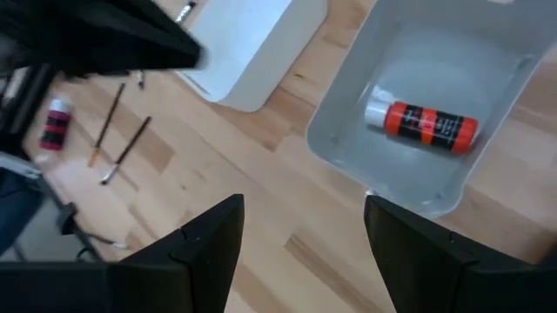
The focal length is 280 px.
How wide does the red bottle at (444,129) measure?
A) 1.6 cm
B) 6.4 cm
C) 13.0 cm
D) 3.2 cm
D
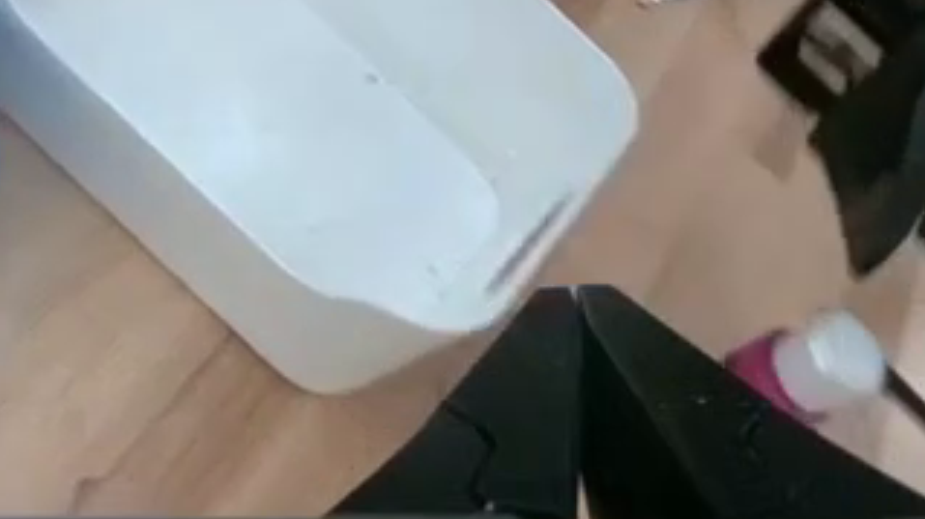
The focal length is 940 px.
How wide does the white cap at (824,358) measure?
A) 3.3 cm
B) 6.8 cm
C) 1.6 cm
A
